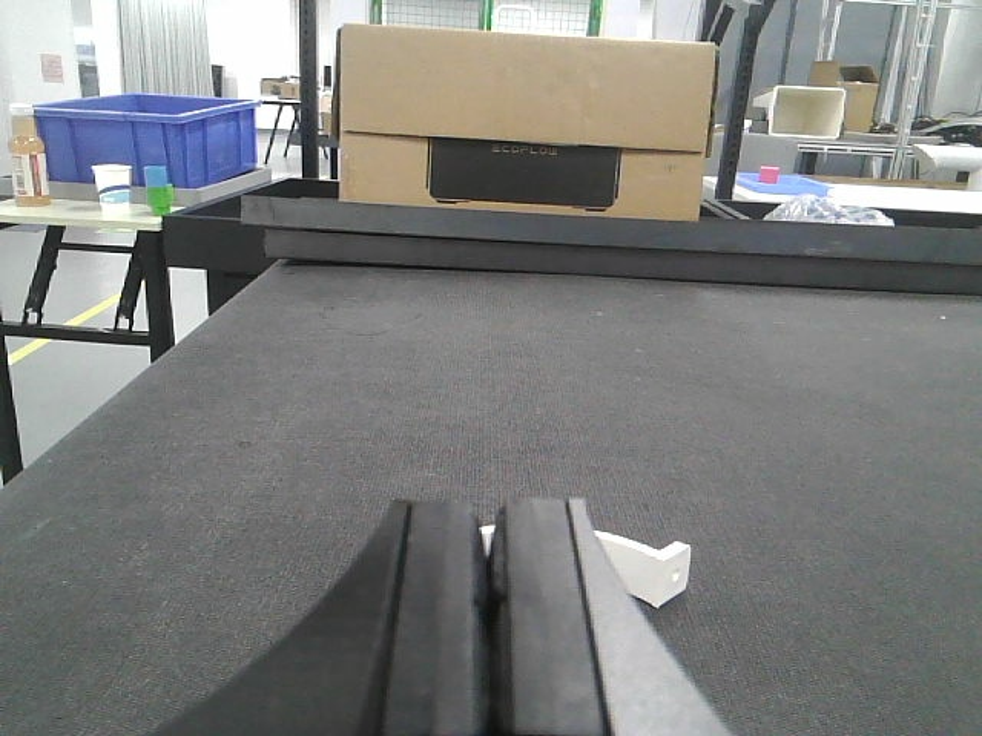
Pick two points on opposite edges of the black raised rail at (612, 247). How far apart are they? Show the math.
Actual size ≈ 7.3 cm
Endpoints: (611, 277), (613, 220)
Apparent size = sqrt((613 - 611)^2 + (277 - 220)^2) = 57 px
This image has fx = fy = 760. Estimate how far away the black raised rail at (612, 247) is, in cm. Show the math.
Distance from the camera = focal length * actual size / apparent size = 760 * 7.3 / 57 = 97.3 cm
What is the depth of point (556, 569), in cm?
9.1
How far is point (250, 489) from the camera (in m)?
0.44
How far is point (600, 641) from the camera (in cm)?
8.0
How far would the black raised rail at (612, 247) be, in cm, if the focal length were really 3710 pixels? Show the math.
Distance from the camera = focal length * actual size / apparent size = 3710 * 7.3 / 57 = 475.1 cm
